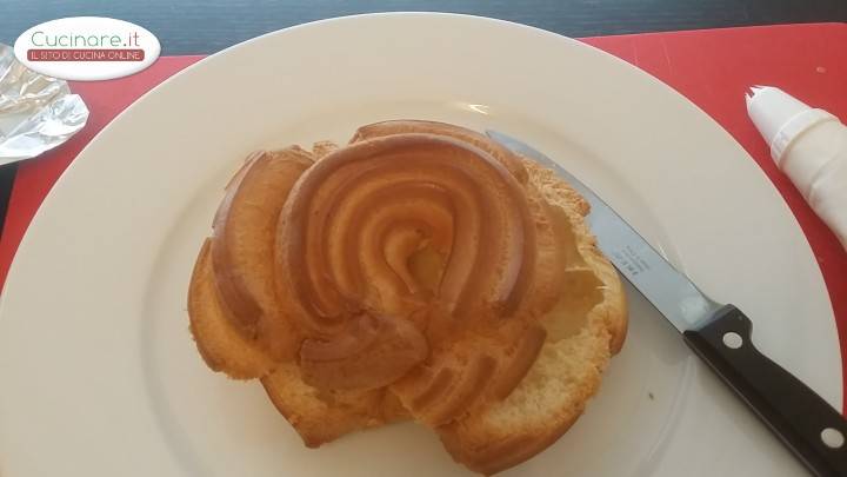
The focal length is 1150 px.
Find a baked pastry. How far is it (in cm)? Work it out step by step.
Position in the image: (411, 291)
Edge pixels: (202, 249), (622, 333)
Size in the image = sqrt((622 - 202)**2 + (333 - 249)**2) = 428 px
Actual size ~ 13.5 cm
Depth = focal length * actual size / size in the image = 1150 * 13.5 / 428 = 36.3 cm
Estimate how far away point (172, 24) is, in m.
0.54
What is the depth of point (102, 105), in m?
0.48
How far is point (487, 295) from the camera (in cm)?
35.4
